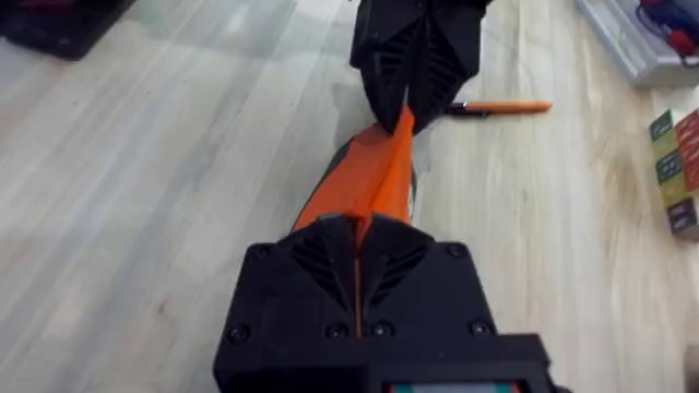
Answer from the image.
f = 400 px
Point to the pens.
(502,107)
